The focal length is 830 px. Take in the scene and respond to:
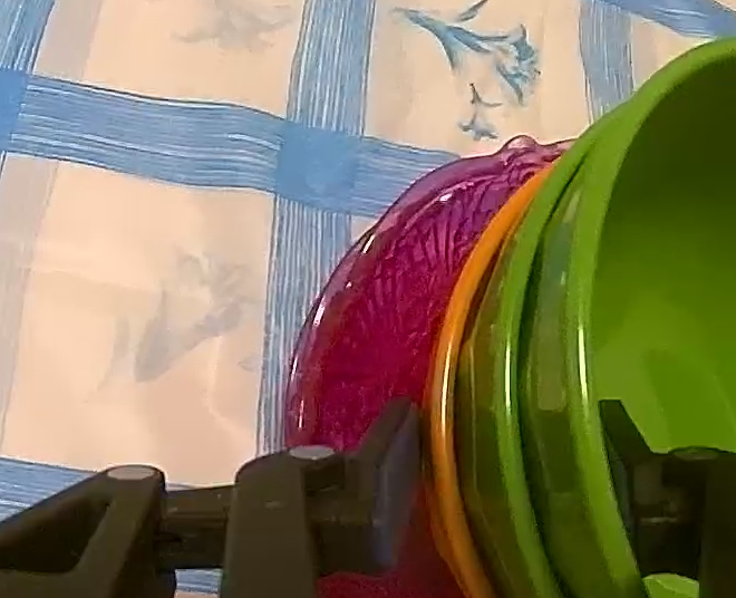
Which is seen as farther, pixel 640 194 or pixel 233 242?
pixel 233 242

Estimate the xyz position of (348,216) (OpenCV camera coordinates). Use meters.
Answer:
(-0.006, -0.025, 0.258)

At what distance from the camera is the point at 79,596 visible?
0.073 meters

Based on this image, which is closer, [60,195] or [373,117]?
[60,195]

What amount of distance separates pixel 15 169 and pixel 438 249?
12.9cm

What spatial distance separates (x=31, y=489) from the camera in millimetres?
207

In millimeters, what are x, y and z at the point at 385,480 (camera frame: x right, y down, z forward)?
(2, 25, 113)

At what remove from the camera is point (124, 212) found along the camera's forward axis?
0.238 m

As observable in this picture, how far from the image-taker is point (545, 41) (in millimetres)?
308

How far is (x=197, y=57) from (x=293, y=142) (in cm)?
4.3

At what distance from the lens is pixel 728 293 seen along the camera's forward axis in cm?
19.4

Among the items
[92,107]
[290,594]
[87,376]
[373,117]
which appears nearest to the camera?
[290,594]

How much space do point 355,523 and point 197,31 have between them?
0.681ft

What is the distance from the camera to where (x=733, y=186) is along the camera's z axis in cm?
18.3

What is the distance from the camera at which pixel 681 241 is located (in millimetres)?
189

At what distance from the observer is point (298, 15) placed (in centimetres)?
27.7

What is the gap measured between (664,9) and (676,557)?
299 mm

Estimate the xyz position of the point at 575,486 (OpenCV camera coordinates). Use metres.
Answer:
(0.027, 0.025, 0.106)

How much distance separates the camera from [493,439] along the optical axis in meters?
0.121

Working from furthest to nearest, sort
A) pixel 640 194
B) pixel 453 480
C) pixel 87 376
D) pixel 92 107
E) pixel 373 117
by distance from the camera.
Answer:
pixel 373 117
pixel 92 107
pixel 87 376
pixel 640 194
pixel 453 480

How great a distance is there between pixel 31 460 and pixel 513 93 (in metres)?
0.204

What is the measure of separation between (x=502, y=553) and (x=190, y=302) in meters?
0.138

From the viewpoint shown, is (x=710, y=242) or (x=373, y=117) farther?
(x=373, y=117)
